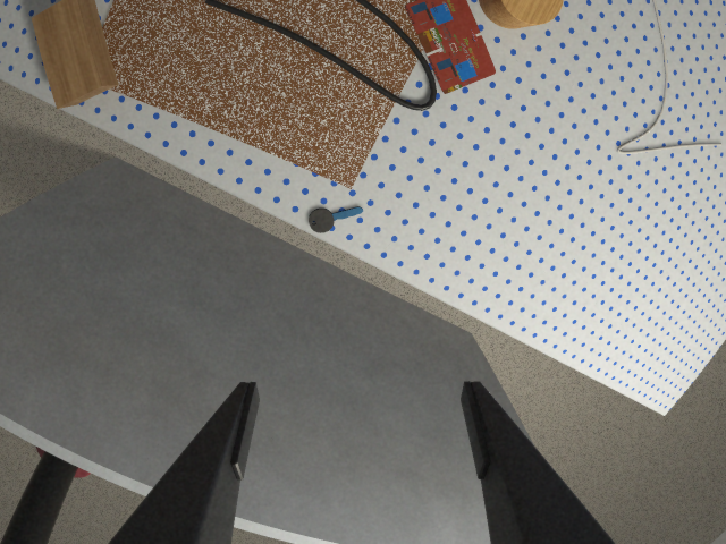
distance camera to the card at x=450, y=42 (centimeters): 34.5
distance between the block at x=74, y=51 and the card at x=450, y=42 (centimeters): 31.6
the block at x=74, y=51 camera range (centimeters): 27.9
